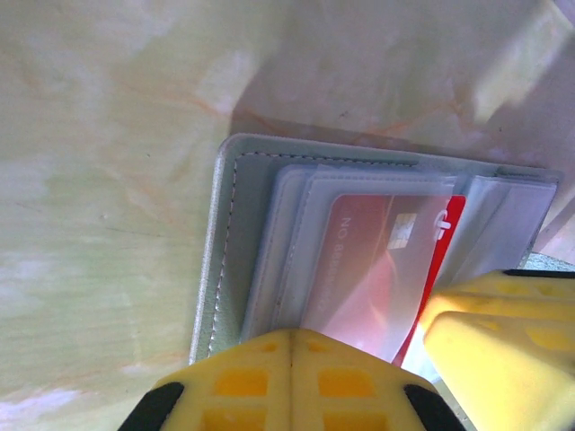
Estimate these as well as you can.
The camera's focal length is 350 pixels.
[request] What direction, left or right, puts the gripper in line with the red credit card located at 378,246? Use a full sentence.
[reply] With the gripper as reference, the red credit card located at 378,246 sits to the right.
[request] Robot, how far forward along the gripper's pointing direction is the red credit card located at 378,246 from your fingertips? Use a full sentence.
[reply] The forward offset of the red credit card located at 378,246 from the gripper's fingertips along the gripper's pointing direction is 1.0cm.
